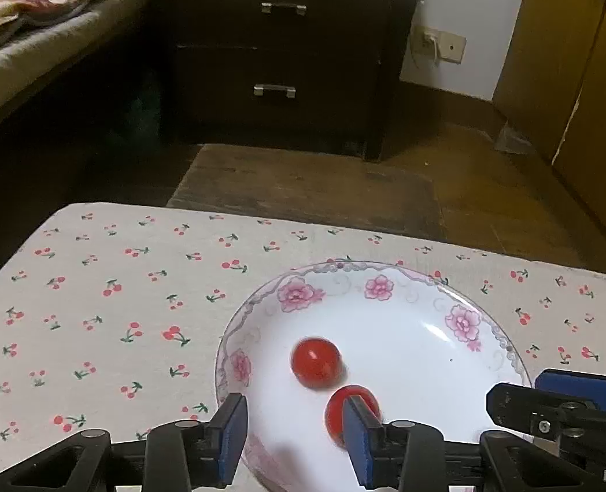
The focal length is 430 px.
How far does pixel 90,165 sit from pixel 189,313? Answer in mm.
Between pixel 189,313 and pixel 90,165, the distance is 481 mm.

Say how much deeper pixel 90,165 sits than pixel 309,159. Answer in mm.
The front-to-back separation from pixel 309,159 back to pixel 90,165 is 135 mm.

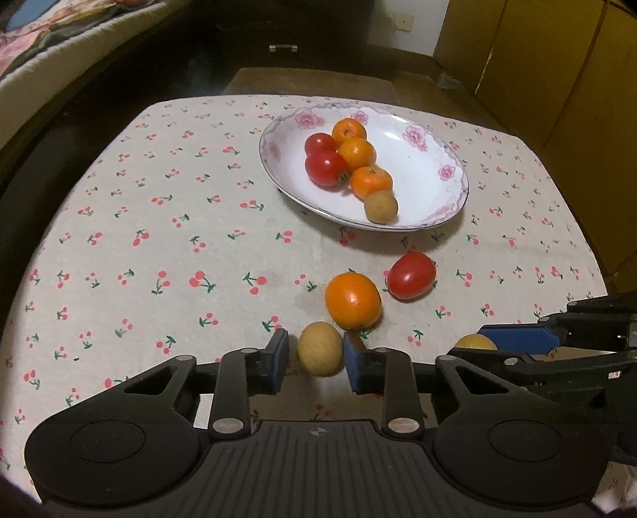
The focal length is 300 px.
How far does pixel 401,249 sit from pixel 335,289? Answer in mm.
Between pixel 335,289 and pixel 401,249, the distance is 83 mm.

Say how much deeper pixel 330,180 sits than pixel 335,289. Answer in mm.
The front-to-back separation from pixel 335,289 back to pixel 330,180 is 60 mm.

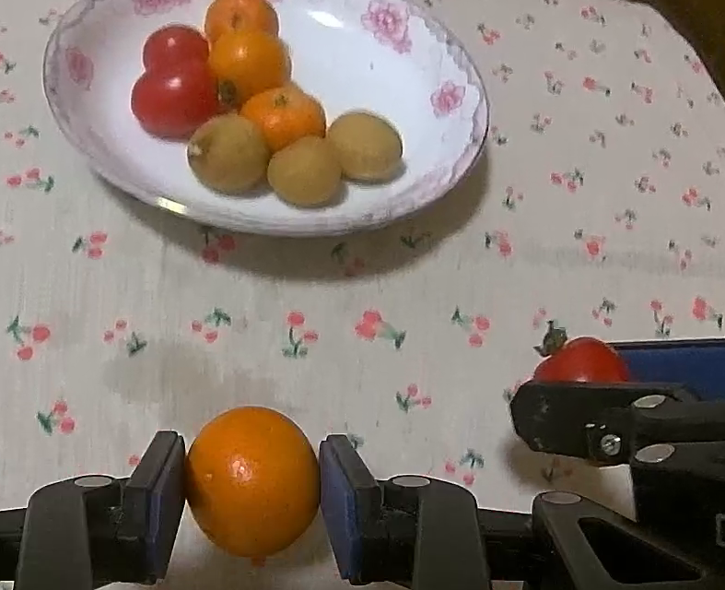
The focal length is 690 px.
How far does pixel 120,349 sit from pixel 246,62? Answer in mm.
Between pixel 246,62 and pixel 120,349, the distance is 130 mm.

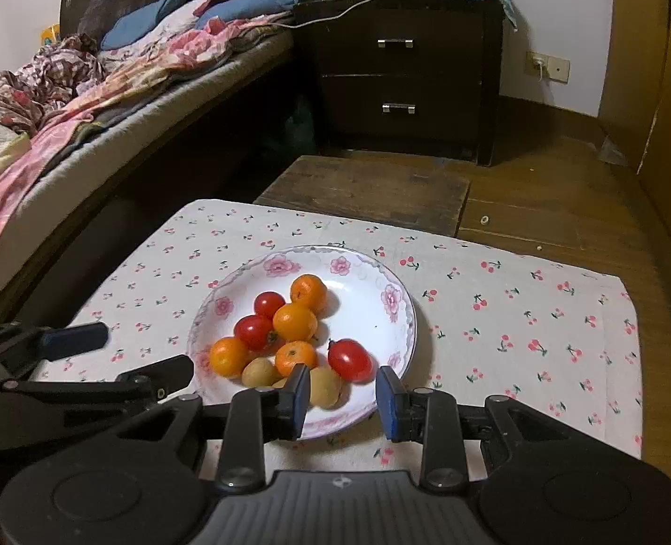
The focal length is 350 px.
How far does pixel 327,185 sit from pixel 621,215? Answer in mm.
Between pixel 621,215 and pixel 327,185, the distance is 886 mm.

